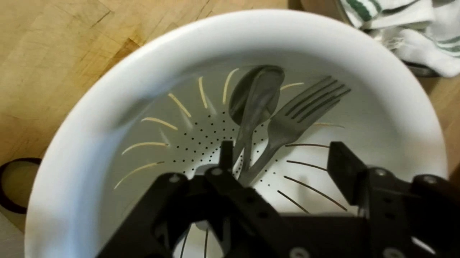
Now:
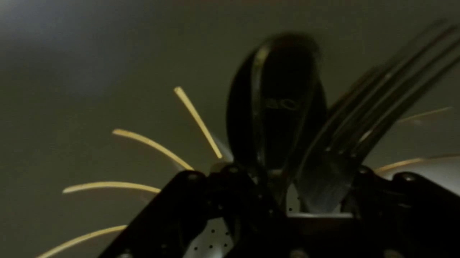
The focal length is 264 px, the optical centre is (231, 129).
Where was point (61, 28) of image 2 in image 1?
out of view
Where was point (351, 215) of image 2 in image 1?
on the gripper
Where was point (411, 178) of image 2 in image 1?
on the gripper
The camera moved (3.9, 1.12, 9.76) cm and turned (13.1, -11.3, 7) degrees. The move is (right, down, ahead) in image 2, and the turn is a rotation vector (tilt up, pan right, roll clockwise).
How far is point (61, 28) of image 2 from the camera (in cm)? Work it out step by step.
Same point in image 1: out of view, so can't triangulate
Estimated depth ~ 19.0 cm
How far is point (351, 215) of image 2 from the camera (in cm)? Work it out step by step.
Same point in image 1: it moves with the camera, so can't triangulate
Estimated depth ~ 10.0 cm
